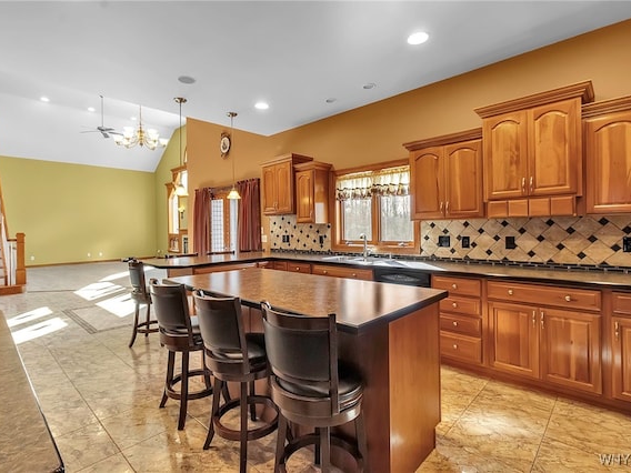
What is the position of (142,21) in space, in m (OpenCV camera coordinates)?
(-1.40, -1.74, 2.73)

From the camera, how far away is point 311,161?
17.7ft

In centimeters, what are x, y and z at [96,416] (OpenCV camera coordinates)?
(-161, 132, 246)

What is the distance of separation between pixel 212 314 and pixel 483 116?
10.0ft

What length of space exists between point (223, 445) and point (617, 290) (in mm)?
2911

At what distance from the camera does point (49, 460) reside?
0.53m

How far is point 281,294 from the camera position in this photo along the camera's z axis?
2203mm

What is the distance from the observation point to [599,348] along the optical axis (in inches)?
100

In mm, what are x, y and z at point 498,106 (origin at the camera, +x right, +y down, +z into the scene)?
(1670, -1194, 3138)

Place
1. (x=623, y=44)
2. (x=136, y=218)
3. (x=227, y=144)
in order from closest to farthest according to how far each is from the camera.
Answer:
(x=623, y=44)
(x=227, y=144)
(x=136, y=218)

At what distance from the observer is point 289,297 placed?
2138 millimetres

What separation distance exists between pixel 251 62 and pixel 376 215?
2.49 m

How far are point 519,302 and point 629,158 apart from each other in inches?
53.9

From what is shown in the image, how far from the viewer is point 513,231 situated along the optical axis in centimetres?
351

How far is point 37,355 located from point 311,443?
3525mm

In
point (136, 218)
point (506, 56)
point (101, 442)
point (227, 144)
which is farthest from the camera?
point (136, 218)

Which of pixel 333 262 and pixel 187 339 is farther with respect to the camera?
pixel 333 262

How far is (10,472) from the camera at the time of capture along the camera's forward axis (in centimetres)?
50

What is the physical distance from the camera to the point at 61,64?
339 centimetres

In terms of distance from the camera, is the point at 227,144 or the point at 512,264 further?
the point at 227,144

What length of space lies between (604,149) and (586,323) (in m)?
1.38

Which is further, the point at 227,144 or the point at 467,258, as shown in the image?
the point at 227,144

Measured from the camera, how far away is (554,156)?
289 cm
